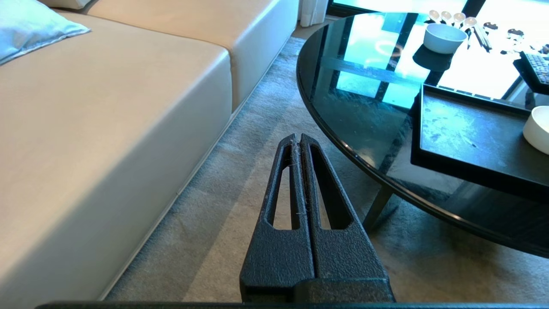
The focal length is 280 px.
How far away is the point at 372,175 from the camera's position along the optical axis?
49.6cm

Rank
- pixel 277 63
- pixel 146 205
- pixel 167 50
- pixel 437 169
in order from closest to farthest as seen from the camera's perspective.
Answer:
pixel 437 169, pixel 146 205, pixel 167 50, pixel 277 63

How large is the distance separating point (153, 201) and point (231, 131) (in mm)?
557

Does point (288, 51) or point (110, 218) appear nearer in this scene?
point (110, 218)

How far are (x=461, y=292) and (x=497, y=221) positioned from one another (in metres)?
0.478

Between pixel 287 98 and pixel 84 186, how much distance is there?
3.291 ft

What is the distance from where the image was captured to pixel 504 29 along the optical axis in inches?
38.10

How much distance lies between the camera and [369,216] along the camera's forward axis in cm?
75.8

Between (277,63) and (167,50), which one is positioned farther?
(277,63)

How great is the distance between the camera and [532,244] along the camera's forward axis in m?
0.407

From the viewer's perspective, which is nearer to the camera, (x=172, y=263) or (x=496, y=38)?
(x=172, y=263)

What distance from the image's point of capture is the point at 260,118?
1226mm

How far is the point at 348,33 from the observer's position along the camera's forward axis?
0.871m

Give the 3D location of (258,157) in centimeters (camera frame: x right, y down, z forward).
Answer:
(-5.7, -1.2, 108.5)

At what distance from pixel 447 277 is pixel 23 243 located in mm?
971

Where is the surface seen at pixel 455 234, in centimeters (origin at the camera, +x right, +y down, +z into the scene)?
(58.7, 23.9, 90.0)

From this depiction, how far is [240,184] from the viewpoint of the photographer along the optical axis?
0.992 meters

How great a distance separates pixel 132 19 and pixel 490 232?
107.7 centimetres

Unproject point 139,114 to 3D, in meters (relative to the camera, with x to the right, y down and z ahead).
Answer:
(-0.278, -0.096, 0.580)

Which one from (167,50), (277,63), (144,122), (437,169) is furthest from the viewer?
(277,63)

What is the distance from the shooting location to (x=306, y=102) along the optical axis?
626 millimetres

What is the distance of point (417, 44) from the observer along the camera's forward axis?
856 millimetres

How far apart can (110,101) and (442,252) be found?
0.991 m
